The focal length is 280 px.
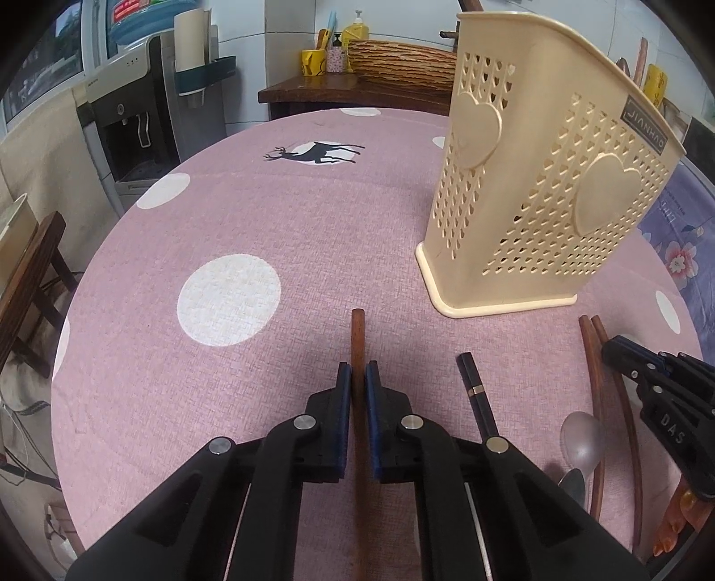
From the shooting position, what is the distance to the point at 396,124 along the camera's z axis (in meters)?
0.356

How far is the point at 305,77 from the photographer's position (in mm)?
663

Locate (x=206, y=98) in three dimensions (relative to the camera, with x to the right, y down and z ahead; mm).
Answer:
(-432, -573, 533)

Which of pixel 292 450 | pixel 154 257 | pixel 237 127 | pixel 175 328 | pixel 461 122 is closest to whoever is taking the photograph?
pixel 292 450

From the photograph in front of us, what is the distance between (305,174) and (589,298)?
285 mm

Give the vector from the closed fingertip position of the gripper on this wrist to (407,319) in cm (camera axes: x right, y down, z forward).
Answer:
(2.8, -2.4, 2.2)

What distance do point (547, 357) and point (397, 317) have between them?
10.2 cm

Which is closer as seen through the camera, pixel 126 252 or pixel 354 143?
pixel 126 252

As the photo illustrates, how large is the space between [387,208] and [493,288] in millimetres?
113

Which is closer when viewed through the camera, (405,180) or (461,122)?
(461,122)

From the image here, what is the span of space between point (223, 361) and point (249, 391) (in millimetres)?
23

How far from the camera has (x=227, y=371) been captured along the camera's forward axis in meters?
0.128

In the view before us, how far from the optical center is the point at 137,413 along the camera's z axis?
4.13 inches

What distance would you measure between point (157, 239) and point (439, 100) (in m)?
0.673

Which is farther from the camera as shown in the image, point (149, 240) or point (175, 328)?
point (149, 240)

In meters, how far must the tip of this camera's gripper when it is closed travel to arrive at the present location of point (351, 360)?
0.007

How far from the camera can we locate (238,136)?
30.7 cm

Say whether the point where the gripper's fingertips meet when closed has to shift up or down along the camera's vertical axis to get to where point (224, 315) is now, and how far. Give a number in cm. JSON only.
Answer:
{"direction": "up", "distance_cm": 2.6}

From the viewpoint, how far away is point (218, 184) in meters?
0.230

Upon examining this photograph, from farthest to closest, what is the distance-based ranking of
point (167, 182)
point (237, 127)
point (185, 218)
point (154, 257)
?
point (237, 127), point (167, 182), point (185, 218), point (154, 257)

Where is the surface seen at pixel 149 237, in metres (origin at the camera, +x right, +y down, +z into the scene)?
(-0.182, -0.055, 0.184)

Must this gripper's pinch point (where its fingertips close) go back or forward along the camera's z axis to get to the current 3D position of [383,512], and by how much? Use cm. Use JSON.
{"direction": "back", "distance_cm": 3.7}

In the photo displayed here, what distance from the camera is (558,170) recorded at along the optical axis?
74mm

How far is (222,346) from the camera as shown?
0.443 feet

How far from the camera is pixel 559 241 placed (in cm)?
10.9

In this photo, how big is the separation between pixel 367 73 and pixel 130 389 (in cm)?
79.9

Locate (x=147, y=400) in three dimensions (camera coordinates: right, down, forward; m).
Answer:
(-0.116, 0.055, 0.110)
